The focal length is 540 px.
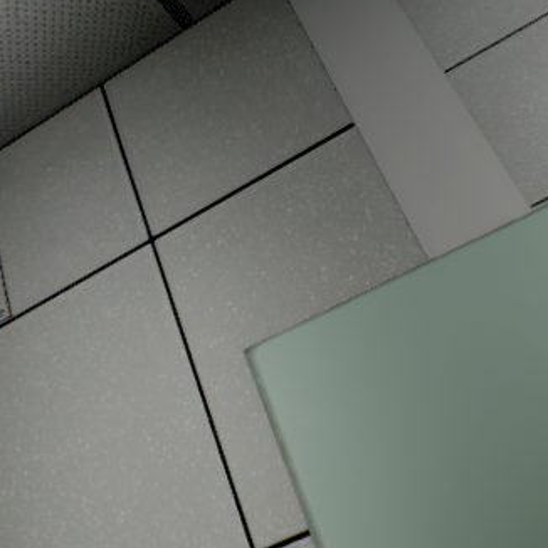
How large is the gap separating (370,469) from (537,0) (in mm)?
1377

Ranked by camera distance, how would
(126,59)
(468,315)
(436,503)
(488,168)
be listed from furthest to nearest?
1. (126,59)
2. (488,168)
3. (468,315)
4. (436,503)

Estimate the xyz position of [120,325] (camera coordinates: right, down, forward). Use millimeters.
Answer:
(-495, 162, 1803)

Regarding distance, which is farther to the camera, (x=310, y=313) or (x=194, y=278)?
(x=194, y=278)

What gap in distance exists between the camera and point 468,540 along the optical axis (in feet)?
3.59

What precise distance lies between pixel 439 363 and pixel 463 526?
331mm

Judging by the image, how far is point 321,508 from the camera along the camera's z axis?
1196 mm

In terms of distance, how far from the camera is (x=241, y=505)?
1520 mm

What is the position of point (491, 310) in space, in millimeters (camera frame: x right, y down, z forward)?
(495, 79, 1189)

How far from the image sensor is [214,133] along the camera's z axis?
1827mm

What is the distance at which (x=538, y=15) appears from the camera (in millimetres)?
1476

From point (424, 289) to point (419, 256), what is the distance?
25cm

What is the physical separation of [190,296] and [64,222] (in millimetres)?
614

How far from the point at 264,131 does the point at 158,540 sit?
1.27m

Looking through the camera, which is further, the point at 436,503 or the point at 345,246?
the point at 345,246

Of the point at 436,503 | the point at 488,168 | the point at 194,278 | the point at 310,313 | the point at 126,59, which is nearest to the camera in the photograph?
the point at 436,503

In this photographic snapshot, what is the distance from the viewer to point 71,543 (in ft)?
5.57

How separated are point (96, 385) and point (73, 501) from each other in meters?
0.35

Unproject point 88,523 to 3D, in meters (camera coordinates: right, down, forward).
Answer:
(-0.55, 0.75, 1.69)

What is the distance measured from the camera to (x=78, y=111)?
209 centimetres

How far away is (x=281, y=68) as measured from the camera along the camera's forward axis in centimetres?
178

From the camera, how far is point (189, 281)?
5.71ft

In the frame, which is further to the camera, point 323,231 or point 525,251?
point 323,231
